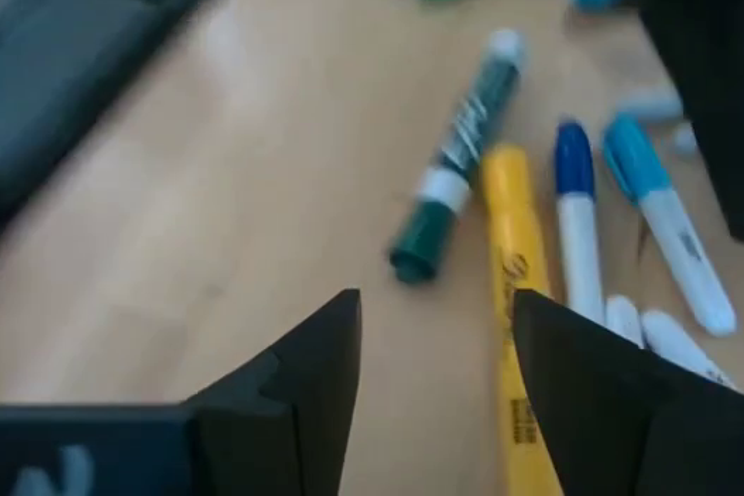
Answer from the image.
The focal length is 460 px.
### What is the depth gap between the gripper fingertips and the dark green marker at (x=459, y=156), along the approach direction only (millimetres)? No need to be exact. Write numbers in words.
Sixty-eight millimetres.

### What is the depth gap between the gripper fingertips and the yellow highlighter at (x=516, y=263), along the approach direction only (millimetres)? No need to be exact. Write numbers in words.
Thirty-four millimetres.

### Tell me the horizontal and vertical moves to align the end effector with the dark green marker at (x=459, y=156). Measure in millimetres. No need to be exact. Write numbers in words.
Fifteen millimetres to the right / twenty-six millimetres up.

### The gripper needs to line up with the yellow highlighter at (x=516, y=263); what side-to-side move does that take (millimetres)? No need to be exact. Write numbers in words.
Twenty-eight millimetres to the right.

